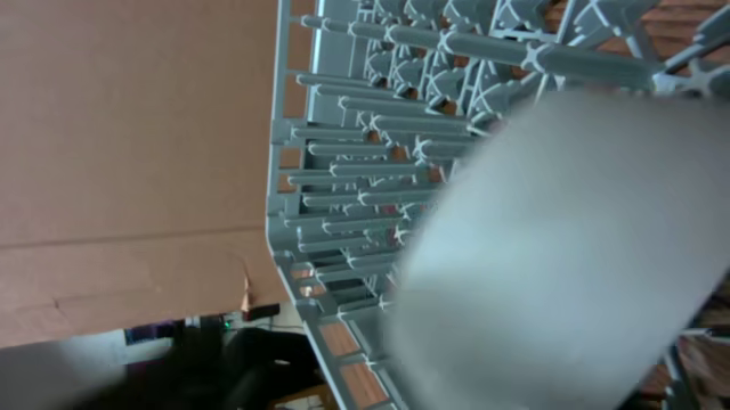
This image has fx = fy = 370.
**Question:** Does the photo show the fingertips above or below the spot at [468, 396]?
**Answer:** above

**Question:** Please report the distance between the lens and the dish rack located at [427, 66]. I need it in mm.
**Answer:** 308

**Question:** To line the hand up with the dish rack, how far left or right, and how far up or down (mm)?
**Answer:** 50 right; 42 up

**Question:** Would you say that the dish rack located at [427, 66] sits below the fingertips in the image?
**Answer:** no

